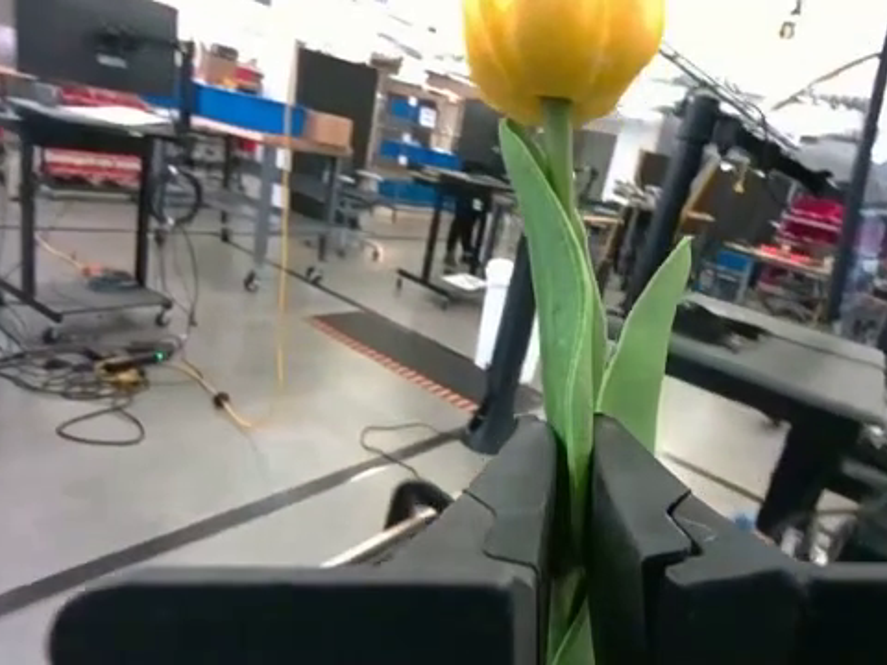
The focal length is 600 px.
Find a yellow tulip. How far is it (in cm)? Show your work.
Position in the image: (555, 48)
Opposite edges: (470, 62), (645, 62)
Span in the image = 645 − 470 = 175 px
True span ≈ 3.0 cm
Depth = focal length × true span ÷ span in the image = 600 × 3.0 ÷ 175 = 10.3 cm
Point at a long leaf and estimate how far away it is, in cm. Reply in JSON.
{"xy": [632, 381], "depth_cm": 11.1}
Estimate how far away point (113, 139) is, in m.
2.679
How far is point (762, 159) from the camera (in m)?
1.078
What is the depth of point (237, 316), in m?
3.455
